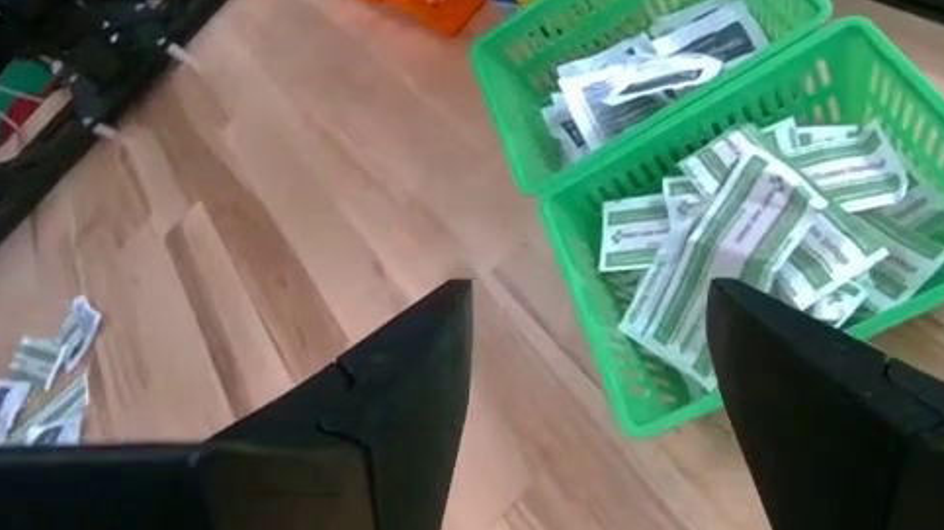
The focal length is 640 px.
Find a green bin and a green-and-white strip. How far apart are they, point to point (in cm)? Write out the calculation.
Green bin: pixel (843, 77), depth ≈ 26.4 cm
Green-and-white strip: pixel (634, 216), depth ≈ 27.3 cm
Difference across the image ≈ 10.4 cm
Depth difference = 27.3 − 26.4 = 0.9 cm
Straight-line distance = √(difference across the image² + depth difference²) = √(10.4² + 0.9²) = 10.4 cm
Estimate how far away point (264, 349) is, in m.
0.399
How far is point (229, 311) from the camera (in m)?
0.429
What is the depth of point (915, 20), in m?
0.296
